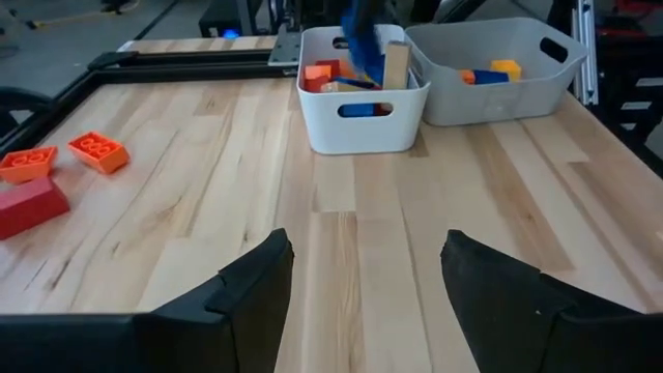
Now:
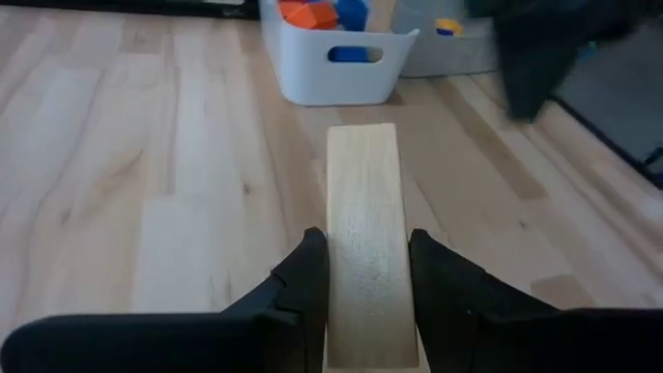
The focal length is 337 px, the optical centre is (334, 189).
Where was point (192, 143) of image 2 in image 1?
[218, 193]
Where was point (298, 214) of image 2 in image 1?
hidden
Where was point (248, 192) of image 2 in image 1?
[245, 240]
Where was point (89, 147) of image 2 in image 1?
[146, 195]
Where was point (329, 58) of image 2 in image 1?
[340, 115]
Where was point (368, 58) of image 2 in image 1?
[378, 112]
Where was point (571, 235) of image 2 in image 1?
hidden
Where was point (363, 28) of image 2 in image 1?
[382, 84]
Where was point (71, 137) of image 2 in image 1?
[138, 186]
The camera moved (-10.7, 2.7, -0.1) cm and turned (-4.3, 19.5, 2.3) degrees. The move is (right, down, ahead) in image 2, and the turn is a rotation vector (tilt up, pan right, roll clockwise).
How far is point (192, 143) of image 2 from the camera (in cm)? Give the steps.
Match in image 1: (218, 193)
Lens distortion: small
With the camera's turn undone = (218, 193) rotated by (4.3, -19.5, -2.3) degrees = (65, 174)
Parallax in x = 65 - 192 = -127 px
Pixels from centre = 65 - 334 = -269 px
Depth = (focal length · move right - pixels from centre · move ahead) / parallax = (337 · (-10.7) - (-269) · (-0.1)) / (-127) = (-3605.9 - 26.9) / (-127) = -3632.8 / (-127) = 28.6 cm
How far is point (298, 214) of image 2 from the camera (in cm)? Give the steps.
Match in image 1: hidden, so can't triangulate
Depth by eye ≈ 25.4 cm
